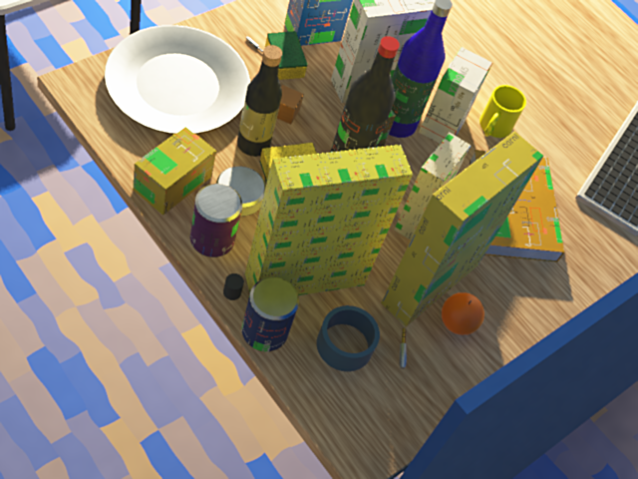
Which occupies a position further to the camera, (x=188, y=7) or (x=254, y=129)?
(x=188, y=7)

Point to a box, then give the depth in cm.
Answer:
(455, 95), 175.5 cm

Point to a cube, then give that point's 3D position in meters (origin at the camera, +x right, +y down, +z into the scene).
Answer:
(289, 104), at (-0.053, -0.242, 1.784)

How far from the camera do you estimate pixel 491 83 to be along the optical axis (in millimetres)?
1973

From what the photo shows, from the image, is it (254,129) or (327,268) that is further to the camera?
(254,129)

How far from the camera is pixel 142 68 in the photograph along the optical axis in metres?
1.82

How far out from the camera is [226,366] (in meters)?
2.46

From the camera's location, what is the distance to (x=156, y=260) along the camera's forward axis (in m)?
2.59

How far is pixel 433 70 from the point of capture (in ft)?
5.59

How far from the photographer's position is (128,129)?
5.708 ft

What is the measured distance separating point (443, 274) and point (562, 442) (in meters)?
1.16

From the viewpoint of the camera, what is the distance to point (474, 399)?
1.09 meters

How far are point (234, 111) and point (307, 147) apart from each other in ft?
0.49

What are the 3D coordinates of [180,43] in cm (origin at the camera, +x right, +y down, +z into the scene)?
(-25.8, -36.6, 186.0)

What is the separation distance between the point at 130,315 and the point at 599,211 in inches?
47.65

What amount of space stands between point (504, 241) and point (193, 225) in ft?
1.76

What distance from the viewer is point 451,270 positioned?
1568 mm

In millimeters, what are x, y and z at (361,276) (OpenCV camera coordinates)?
(69, 61, 1623)

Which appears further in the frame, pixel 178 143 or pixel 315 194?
pixel 178 143
